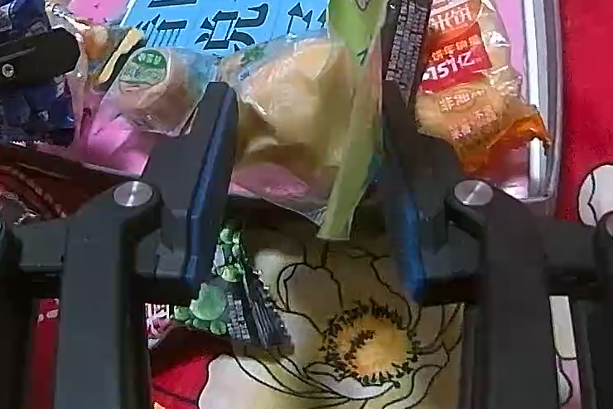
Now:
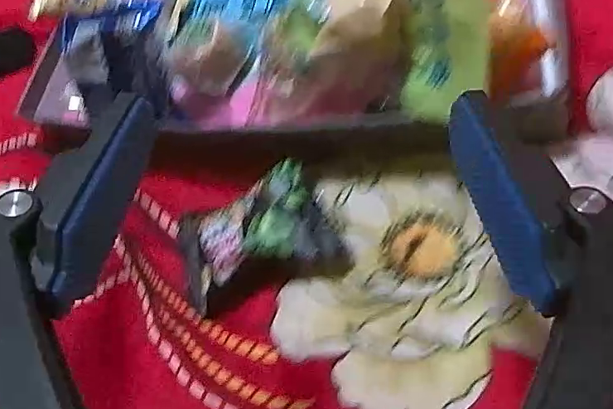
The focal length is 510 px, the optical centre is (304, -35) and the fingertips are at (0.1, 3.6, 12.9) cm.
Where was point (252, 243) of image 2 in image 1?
[183, 314]
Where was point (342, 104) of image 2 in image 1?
[297, 165]
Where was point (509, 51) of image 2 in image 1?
[495, 125]
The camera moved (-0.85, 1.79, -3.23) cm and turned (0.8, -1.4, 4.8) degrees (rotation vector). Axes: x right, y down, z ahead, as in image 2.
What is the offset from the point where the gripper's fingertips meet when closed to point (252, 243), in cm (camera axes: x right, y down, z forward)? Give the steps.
Same point in image 1: (183, 314)
Lens distortion: too large to triangulate
Depth by eye ≈ 16.8 cm
Right of the camera ≈ -1.9 cm
Down from the camera ≈ 10.3 cm
Offset = (right, down, depth) - fingertips = (-1.9, 10.3, 16.8) - (0.1, 3.6, 12.9) = (-2.0, 6.7, 3.9) cm
Would the fingertips close on that exact spot? no
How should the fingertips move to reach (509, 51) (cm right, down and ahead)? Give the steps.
Same point in image 1: (495, 125)
Lens distortion: too large to triangulate
Depth by eye ≈ 17.4 cm
Right of the camera ≈ 7.5 cm
Down from the camera ≈ 3.1 cm
Offset = (right, down, depth) - fingertips = (7.5, 3.1, 17.4) - (0.1, 3.6, 12.9) = (7.4, -0.5, 4.5) cm
Would the fingertips close on that exact spot? no
